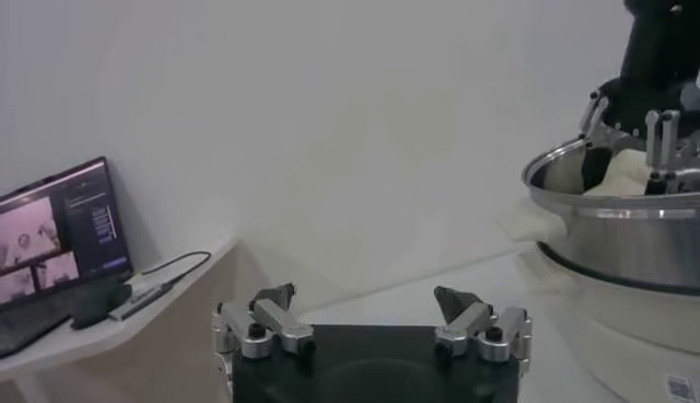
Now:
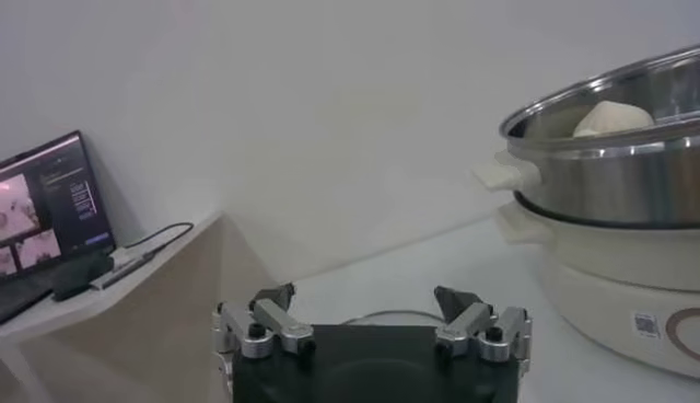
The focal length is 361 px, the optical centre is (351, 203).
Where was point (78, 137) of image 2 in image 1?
[103, 163]
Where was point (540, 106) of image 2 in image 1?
[562, 151]
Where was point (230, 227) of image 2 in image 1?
[246, 254]
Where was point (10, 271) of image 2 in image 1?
[29, 291]
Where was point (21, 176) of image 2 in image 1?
[46, 199]
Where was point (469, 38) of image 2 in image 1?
[488, 78]
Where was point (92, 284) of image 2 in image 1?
[111, 314]
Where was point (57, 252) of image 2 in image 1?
[75, 274]
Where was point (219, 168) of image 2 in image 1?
[237, 196]
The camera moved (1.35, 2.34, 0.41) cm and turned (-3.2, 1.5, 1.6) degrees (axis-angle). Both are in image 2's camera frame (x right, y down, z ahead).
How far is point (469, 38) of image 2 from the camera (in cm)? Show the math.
Same point in image 1: (488, 78)
Lens distortion: small
Corrected for the turn = (488, 78) rotated by (3.2, -1.5, -1.6) degrees = (476, 53)
Parallax in y = 53 − 38 = 15 px
Pixels from centre = 53 − 203 = -150 px
Depth = (focal length × move down − pixels from centre × move ahead) ÷ parallax = (361 × 2.34 − (-150) × 0.41) ÷ 15 = (844.74 − (-61.5)) ÷ 15 = 906.24 ÷ 15 = 60.4 cm
